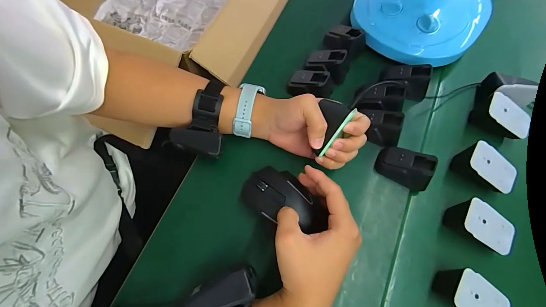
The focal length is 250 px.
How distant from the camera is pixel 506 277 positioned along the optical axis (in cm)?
30.4

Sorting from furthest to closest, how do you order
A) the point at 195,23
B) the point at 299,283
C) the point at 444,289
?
1. the point at 195,23
2. the point at 444,289
3. the point at 299,283

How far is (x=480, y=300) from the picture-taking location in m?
0.273

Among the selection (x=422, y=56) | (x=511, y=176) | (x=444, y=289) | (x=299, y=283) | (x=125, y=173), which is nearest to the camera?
(x=299, y=283)

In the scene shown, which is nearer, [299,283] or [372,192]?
[299,283]

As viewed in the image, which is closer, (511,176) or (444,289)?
(444,289)

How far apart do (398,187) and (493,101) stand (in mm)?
179

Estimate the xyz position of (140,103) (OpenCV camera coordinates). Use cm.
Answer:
(-18.1, -6.8, 34.7)

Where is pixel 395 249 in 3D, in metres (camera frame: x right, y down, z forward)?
(0.155, 0.121, 0.321)

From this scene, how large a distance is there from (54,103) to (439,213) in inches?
18.83

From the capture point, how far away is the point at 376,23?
401 millimetres

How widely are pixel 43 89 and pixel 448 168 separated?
19.13 inches

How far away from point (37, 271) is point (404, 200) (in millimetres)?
413

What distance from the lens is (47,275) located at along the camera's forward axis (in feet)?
0.816

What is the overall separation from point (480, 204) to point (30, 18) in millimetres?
519

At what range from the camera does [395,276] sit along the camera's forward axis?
12.35 inches

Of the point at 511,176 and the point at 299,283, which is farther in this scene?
the point at 511,176

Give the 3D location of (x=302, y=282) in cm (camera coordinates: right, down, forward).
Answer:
(2.7, 11.9, 23.3)

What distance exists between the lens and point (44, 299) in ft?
0.775

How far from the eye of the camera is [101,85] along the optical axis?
305 mm

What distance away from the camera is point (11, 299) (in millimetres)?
208

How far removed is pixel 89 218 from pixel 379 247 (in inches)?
14.54

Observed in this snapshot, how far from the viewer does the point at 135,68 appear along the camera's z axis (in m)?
0.337
